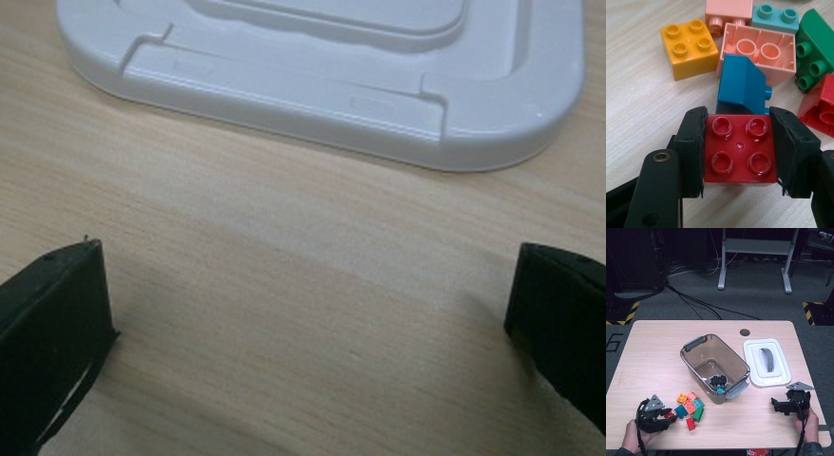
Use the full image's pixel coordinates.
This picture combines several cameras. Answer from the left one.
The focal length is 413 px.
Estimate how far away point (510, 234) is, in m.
0.108
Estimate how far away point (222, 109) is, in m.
0.121
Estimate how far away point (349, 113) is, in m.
0.113
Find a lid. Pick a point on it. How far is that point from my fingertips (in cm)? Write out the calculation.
Where the fingertips would meet: at (303, 252), depth ≈ 11.2 cm
Lid: at (474, 115), depth ≈ 11.0 cm
Forward = object depth − fingertip depth = 11.0 − 11.2 = -0.2 cm
Right of the fingertips ≈ 4.6 cm
Down from the fingertips ≈ -3.7 cm
Straight-line distance = √(forward² + right² + down²) = √((-0.2)² + 4.6² + (-3.7)²) = 5.9 cm
